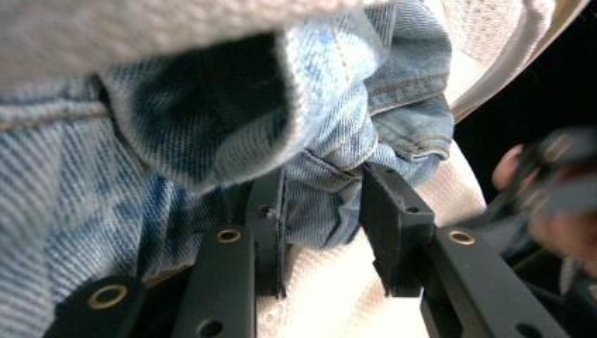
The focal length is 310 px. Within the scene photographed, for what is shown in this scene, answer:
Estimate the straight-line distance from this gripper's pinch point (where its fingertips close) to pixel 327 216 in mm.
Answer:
16

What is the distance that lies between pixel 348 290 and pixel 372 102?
0.310 feet

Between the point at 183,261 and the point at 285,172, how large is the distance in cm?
4.3

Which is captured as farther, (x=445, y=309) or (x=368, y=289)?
(x=368, y=289)

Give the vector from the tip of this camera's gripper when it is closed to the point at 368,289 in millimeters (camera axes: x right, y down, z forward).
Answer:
(27, 55, 46)

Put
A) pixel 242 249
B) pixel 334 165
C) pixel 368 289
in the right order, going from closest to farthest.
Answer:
pixel 242 249 < pixel 334 165 < pixel 368 289

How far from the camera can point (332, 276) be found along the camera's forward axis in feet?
0.480

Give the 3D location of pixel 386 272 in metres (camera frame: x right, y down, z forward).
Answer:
(0.024, 0.028, 0.082)

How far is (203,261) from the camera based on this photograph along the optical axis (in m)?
0.061

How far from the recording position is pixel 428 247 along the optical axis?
0.238 ft

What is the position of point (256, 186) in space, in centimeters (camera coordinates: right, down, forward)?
(-1.2, 0.5, 9.0)

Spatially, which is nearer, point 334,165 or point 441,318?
point 441,318

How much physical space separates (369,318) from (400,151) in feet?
0.288

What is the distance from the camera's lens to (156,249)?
0.088m

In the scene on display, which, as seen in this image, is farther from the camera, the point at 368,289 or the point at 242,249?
the point at 368,289

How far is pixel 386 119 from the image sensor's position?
6.06 inches

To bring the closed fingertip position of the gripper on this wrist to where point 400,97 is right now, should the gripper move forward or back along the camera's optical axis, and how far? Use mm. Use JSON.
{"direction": "forward", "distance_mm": 38}

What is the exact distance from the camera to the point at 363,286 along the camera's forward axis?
158 millimetres

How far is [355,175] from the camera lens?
113mm

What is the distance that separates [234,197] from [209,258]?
0.039 metres

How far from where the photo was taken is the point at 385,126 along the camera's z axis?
153 millimetres

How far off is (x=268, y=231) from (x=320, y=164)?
46mm

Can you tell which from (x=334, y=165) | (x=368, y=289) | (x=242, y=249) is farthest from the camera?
(x=368, y=289)

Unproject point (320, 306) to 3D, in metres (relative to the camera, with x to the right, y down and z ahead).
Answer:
(0.010, 0.064, 0.141)

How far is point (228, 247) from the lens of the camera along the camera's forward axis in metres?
0.066

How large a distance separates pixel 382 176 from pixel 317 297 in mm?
76

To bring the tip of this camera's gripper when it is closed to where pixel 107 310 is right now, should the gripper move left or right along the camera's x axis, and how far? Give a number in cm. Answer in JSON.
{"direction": "left", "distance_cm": 4.2}
